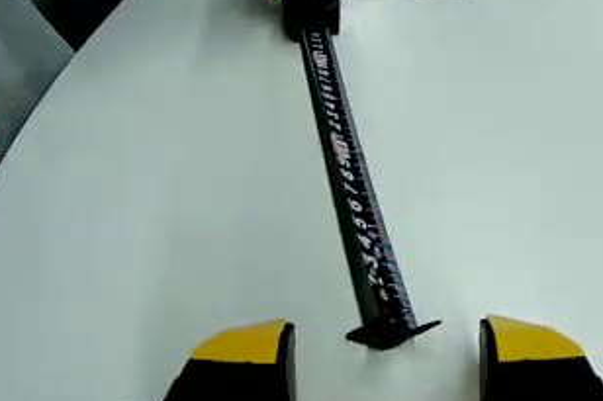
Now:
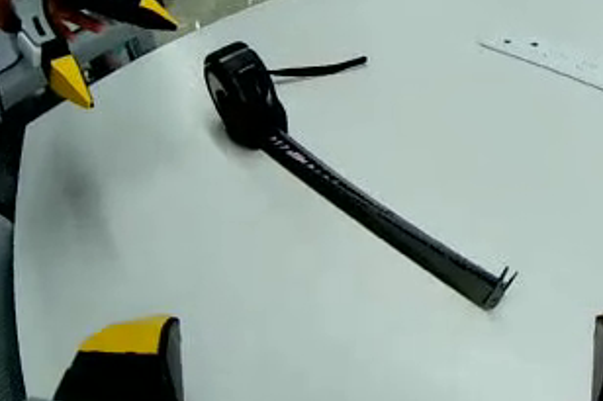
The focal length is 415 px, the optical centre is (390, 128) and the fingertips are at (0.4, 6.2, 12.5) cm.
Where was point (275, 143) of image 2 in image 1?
[312, 40]
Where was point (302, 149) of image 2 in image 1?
[332, 54]
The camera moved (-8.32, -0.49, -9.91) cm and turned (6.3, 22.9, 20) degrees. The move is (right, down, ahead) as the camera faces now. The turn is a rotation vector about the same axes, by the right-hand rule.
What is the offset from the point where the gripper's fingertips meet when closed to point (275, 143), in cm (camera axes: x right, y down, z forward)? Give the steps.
Same point in image 1: (312, 40)
Lens distortion: small
With the camera's turn undone = (312, 40) rotated by (-6.3, -22.9, -20) degrees = (97, 144)
Parallax in x = 97 − 275 = -178 px
Pixels from centre = 97 − 390 = -293 px
Depth = (focal length × move right − pixels from centre × move ahead) ÷ parallax = (415 × (-8.32) − (-293) × (-9.91)) ÷ (-178) = (-3452.8 − 2903.63) ÷ (-178) = -6356.43 ÷ (-178) = 35.7 cm
Right of the camera ≈ -10.2 cm
Down from the camera ≈ 1.4 cm
Offset = (right, down, depth) − fingertips = (-10.2, 1.4, 35.7) − (0.4, 6.2, 12.5) = (-10.6, -4.8, 23.2) cm
If I closed now, would that point be between the fingertips? no
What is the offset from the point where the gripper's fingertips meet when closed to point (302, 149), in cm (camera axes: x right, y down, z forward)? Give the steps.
Same point in image 1: (332, 54)
Lens distortion: small
With the camera's turn undone = (332, 54) rotated by (-6.3, -22.9, -20) degrees = (129, 152)
Parallax in x = 129 − 302 = -173 px
Pixels from centre = 129 − 390 = -261 px
Depth = (focal length × move right − pixels from centre × move ahead) ÷ parallax = (415 × (-8.32) − (-261) × (-9.91)) ÷ (-173) = (-3452.8 − 2586.51) ÷ (-173) = -6039.31 ÷ (-173) = 34.9 cm
Right of the camera = (x − centre x) × depth ÷ focal length = (302 − 390) × 34.9 ÷ 415 = -7.4 cm
Down from the camera = (y − centre y) × depth ÷ focal length = (149 − 128) × 34.9 ÷ 415 = 1.8 cm
Offset = (right, down, depth) − fingertips = (-7.4, 1.8, 34.9) − (0.4, 6.2, 12.5) = (-7.8, -4.4, 22.4) cm
If I closed now, would that point be between the fingertips? no
